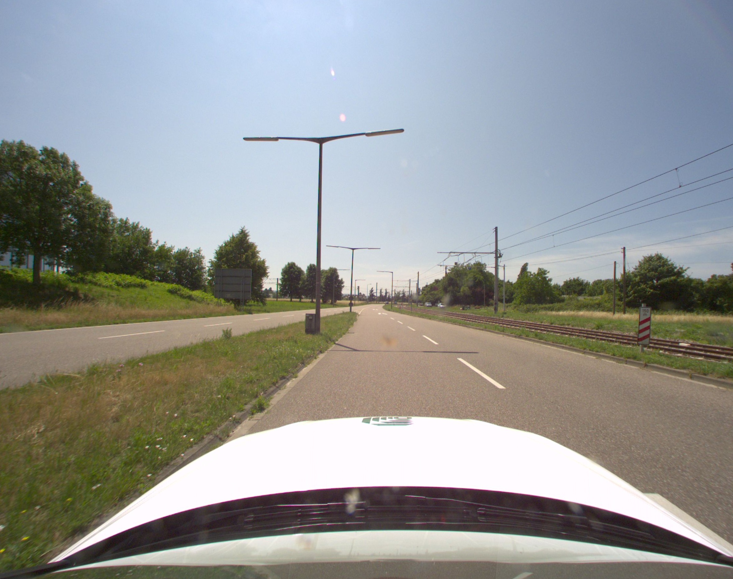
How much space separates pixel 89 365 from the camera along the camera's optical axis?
7256mm

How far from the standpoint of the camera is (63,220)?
886 inches

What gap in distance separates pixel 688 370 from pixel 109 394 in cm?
983

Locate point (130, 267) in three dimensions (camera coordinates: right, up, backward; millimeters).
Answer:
(-37959, 3429, -51789)

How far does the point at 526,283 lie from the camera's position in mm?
57132

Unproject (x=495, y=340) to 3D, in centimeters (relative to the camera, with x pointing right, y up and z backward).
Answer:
(529, -205, -1207)

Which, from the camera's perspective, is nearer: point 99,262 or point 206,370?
point 206,370

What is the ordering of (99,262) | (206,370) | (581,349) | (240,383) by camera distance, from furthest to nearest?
(99,262) > (581,349) > (206,370) > (240,383)

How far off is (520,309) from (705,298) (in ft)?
87.9

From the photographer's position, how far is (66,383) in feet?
17.0

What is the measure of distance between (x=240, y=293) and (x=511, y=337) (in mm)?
27201

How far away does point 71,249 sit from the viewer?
22929 mm

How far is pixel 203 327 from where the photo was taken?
16705mm

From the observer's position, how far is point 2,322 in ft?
44.4

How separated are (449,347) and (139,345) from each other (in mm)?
10144

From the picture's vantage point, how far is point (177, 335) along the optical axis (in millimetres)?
13067

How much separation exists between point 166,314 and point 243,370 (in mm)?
20132

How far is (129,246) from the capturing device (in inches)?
2006

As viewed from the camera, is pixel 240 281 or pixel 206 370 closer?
pixel 206 370

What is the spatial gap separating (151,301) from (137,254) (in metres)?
32.9

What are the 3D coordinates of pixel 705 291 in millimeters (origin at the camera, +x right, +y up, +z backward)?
(51740, -327, -43709)

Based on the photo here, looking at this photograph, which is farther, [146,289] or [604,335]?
[146,289]

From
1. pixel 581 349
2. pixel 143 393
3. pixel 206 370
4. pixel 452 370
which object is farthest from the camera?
pixel 581 349
